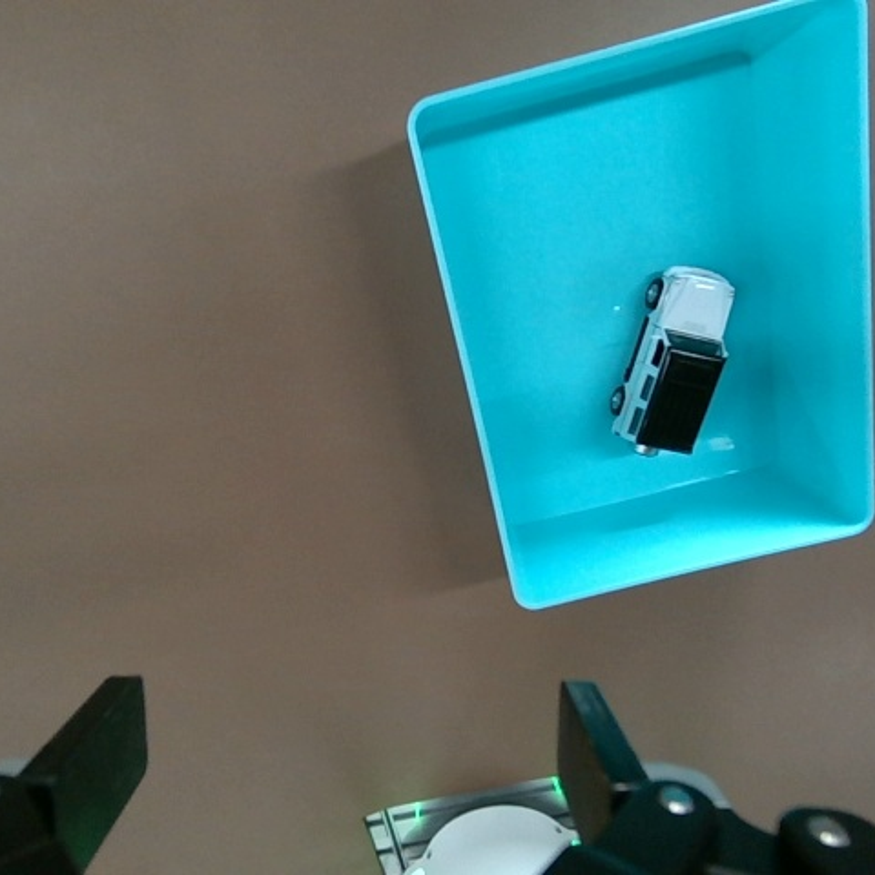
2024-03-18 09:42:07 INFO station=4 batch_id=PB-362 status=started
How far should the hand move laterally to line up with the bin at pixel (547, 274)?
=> right by 11.5 centimeters
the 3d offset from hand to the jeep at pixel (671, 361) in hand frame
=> right by 19.0 centimeters, up by 7.6 centimeters, forward by 31.1 centimeters
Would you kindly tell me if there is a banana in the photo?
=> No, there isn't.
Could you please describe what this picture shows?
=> A toy vehicle with a pale body and a black roof sits in a bright blue bin on a brown surface, with dark gripper fingers and part of a white rounded object along the bottom edge.
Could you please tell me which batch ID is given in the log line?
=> The batch ID in the log line is PB-362.
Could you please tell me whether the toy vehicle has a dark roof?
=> Yes, it does.
